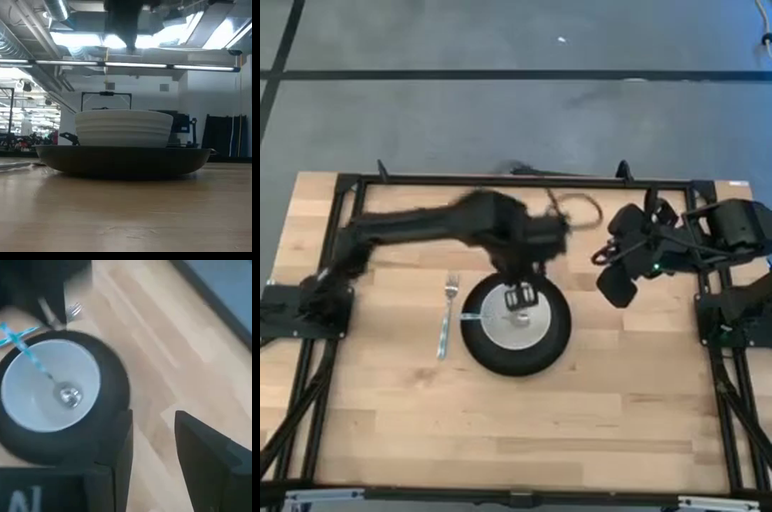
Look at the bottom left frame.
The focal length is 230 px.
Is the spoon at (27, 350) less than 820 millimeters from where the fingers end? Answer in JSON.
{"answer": true}
